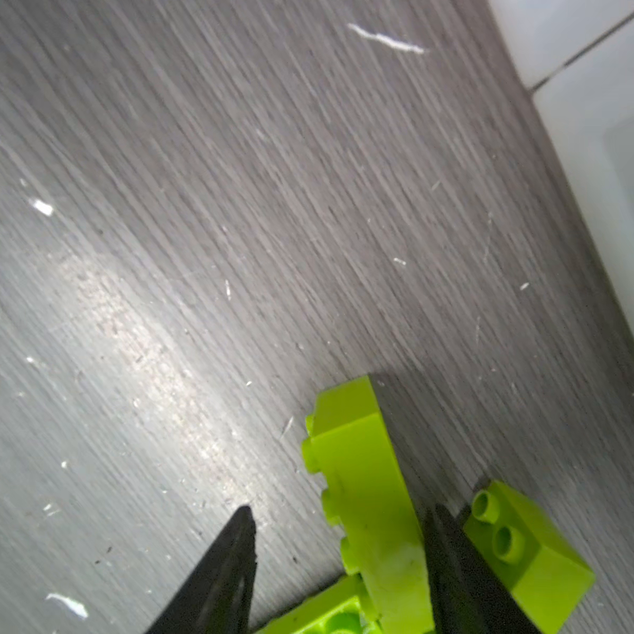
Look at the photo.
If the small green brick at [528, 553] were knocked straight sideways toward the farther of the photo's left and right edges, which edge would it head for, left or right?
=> Left
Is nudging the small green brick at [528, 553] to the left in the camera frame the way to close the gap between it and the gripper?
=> Yes
